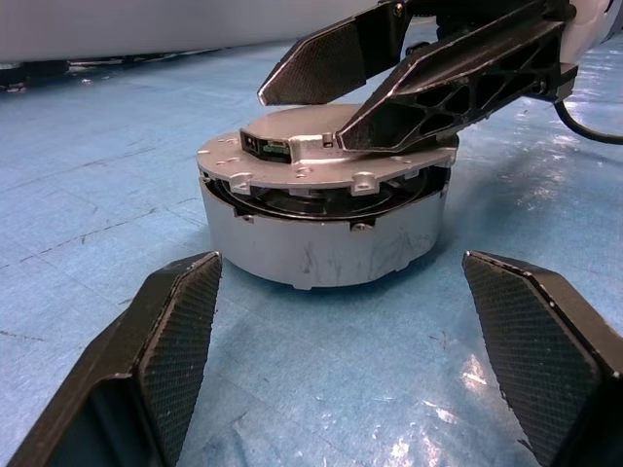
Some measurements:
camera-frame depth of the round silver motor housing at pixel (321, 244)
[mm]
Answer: around 116 mm
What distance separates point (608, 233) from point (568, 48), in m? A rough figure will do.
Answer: around 0.08 m
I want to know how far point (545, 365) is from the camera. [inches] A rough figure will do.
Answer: around 3 in
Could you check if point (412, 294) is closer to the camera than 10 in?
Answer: yes
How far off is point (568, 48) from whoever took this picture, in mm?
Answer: around 131 mm
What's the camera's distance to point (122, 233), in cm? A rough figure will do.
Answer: around 17 cm
